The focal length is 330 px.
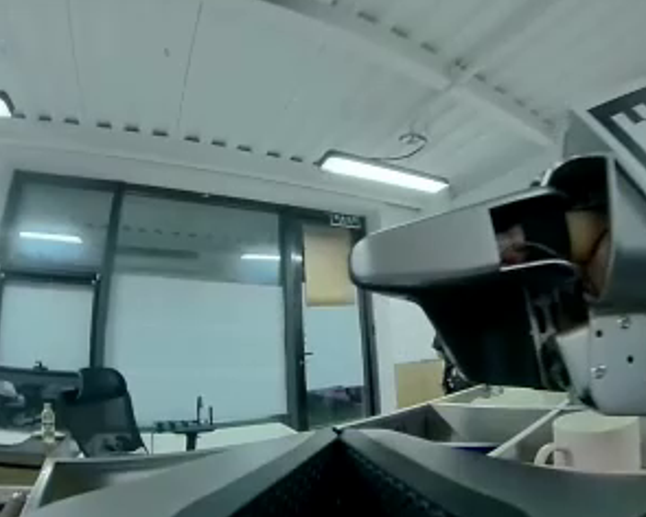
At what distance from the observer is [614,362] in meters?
0.097

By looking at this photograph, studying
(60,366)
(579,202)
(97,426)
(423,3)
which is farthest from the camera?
(60,366)

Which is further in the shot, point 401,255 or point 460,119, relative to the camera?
point 460,119

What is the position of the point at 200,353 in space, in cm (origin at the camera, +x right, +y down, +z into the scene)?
(-106.8, 82.2, 272.5)

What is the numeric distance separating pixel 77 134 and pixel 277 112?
5.485ft

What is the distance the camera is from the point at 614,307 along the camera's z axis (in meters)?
0.098

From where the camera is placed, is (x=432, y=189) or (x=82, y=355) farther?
(x=432, y=189)

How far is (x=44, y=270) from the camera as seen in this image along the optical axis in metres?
2.286

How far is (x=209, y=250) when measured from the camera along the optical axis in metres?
2.992

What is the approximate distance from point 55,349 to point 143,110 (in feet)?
6.576

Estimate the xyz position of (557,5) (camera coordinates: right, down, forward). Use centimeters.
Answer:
(137.6, -153.3, 141.8)

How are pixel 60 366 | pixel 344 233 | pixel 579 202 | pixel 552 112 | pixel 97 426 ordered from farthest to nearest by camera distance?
pixel 344 233, pixel 552 112, pixel 60 366, pixel 97 426, pixel 579 202

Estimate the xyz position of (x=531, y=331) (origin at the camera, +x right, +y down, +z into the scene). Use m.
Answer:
(0.102, 0.036, 0.143)

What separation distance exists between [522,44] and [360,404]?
352.0 centimetres

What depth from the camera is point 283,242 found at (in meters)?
3.350

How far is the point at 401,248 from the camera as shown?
14.0 centimetres

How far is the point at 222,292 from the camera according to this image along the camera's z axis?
9.681 ft

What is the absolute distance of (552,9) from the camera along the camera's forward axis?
148.9cm

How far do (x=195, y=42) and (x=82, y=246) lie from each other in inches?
74.20

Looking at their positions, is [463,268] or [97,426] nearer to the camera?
[463,268]

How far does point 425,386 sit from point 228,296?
233.1cm

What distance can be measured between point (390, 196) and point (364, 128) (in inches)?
41.64

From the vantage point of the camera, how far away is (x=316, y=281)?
3.421 m
